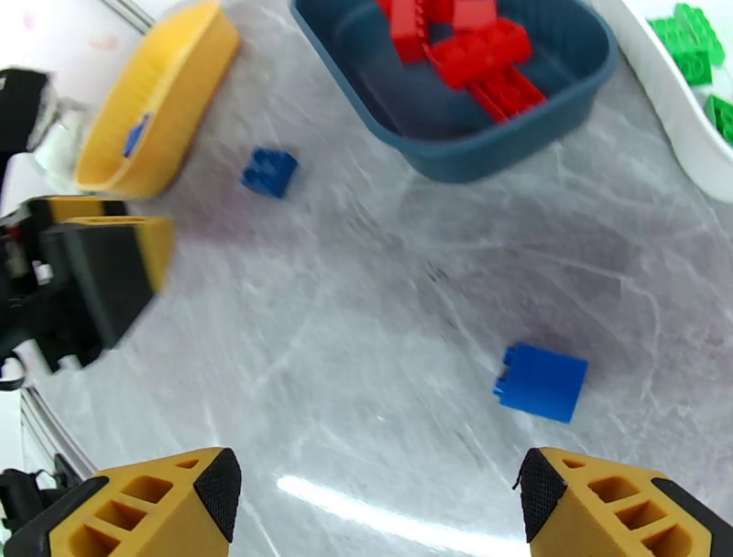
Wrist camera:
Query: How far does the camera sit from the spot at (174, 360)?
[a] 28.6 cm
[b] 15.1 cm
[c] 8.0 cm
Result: a
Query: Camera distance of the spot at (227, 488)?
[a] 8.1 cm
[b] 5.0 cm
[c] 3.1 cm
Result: a
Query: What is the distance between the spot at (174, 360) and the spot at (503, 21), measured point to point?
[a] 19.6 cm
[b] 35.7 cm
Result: b
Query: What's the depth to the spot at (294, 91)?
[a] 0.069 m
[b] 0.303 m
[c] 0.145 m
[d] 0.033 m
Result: b
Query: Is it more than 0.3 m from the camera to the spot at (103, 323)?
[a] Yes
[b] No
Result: b
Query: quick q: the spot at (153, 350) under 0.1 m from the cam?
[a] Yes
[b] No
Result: b
